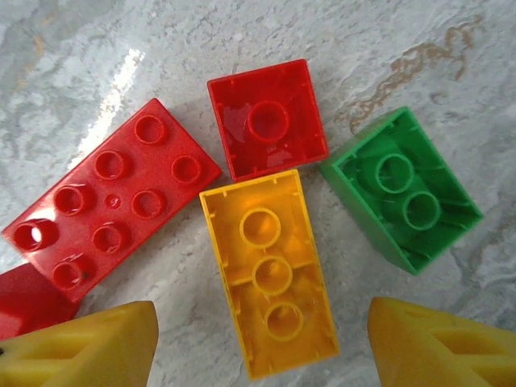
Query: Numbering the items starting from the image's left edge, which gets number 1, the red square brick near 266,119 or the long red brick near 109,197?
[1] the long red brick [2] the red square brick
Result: 1
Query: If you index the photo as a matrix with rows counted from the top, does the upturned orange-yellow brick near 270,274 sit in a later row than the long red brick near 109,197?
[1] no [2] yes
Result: 2
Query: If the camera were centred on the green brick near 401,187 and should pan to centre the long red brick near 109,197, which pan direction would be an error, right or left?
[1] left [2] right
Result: 2
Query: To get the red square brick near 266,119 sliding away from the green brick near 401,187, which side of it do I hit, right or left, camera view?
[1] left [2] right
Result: 2
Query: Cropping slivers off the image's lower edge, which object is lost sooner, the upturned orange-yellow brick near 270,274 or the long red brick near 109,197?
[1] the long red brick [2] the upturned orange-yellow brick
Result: 2
